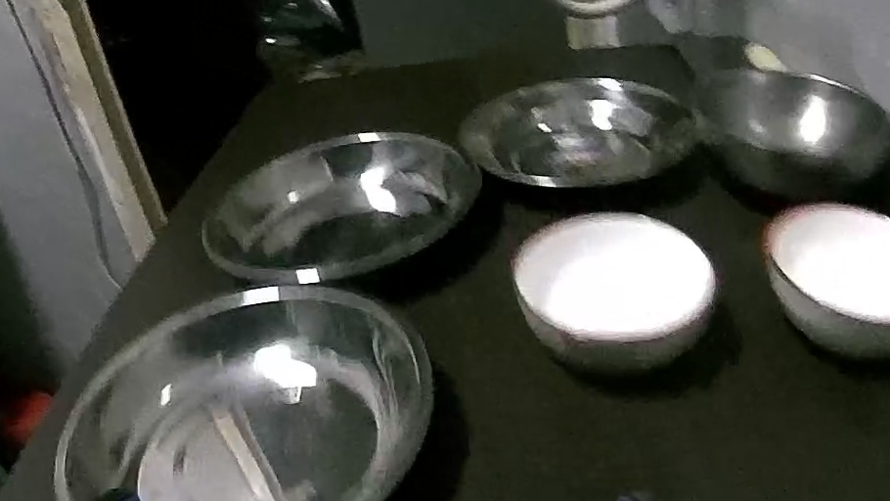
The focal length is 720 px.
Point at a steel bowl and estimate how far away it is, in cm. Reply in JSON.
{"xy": [333, 209], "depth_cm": 45.2}
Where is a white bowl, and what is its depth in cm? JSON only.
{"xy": [615, 293], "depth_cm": 32.0}
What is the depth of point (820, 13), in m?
0.39
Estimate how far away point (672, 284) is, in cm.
30.4
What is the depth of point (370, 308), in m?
0.31
